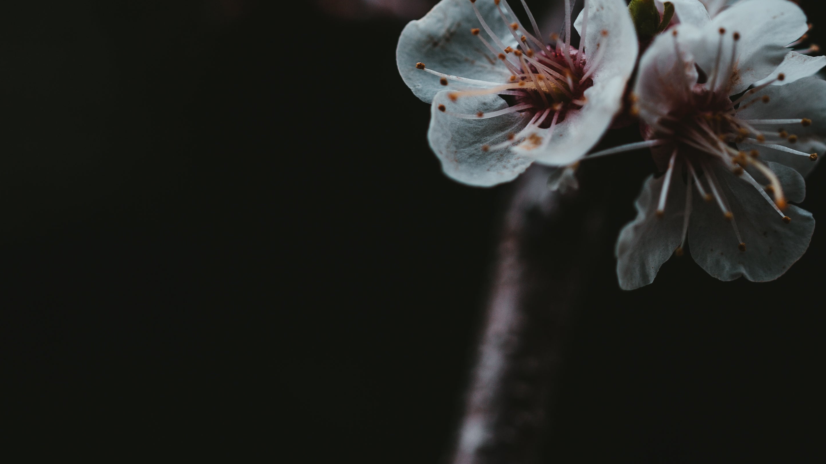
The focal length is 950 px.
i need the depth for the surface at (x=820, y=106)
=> 8.5 centimeters
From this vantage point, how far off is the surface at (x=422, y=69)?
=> 8.9 centimeters
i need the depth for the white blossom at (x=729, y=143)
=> 8.3 centimeters
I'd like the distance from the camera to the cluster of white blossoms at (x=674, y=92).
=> 8.1 centimeters
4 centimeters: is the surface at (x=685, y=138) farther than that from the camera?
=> Yep
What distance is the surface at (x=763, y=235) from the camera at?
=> 8.4 centimeters
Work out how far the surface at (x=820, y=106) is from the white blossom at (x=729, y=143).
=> 0.9 centimeters
